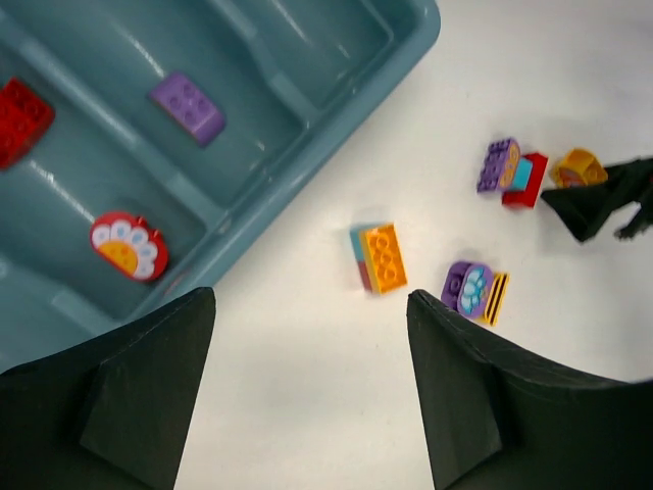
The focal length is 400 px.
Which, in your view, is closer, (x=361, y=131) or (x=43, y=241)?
(x=43, y=241)

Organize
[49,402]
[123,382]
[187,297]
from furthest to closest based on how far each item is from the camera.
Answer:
1. [187,297]
2. [123,382]
3. [49,402]

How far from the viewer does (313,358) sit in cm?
41.0

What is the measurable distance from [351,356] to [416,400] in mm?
100

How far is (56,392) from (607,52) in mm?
676

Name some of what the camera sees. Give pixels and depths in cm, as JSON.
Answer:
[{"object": "purple brick", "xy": [188, 105], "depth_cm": 33.4}, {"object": "red brick", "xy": [21, 117], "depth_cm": 29.6}]

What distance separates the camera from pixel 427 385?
11.9 centimetres

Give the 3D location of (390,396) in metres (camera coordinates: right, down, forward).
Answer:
(0.075, 0.161, 0.440)

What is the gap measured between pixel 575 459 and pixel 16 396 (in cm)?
7.8

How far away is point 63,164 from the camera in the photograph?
32.1cm

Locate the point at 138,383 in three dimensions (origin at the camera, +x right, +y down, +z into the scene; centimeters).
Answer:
(-4.2, 3.0, 9.0)

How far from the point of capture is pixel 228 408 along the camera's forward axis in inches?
15.15

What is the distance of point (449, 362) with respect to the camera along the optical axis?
97 mm

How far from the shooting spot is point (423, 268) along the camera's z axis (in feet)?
1.460

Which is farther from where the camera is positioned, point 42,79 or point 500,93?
point 500,93

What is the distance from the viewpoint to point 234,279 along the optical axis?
38.1cm

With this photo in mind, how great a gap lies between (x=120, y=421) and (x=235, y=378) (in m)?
0.318

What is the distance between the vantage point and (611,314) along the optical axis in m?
0.541
